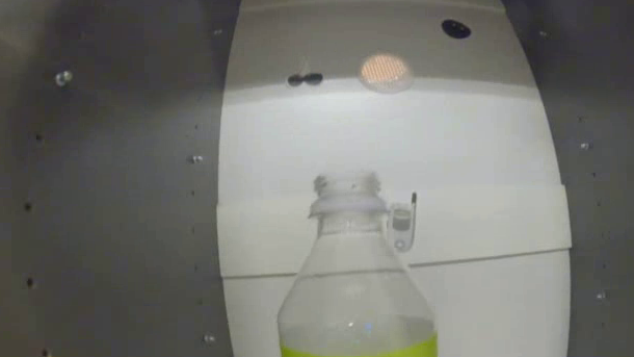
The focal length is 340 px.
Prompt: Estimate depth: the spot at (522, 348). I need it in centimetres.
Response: The depth is 25.5 cm.

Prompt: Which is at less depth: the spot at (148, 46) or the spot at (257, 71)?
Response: That would be the spot at (148, 46).

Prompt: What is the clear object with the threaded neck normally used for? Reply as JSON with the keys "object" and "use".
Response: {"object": "bottle", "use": "holding liquids such as drinks"}

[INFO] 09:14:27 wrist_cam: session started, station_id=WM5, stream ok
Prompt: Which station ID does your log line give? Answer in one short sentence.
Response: The station ID in the log is WM5.

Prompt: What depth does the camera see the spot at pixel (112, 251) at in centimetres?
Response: 15.0 cm or so.

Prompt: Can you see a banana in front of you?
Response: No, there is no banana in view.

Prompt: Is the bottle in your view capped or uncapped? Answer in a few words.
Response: Uncapped, with its neck open.

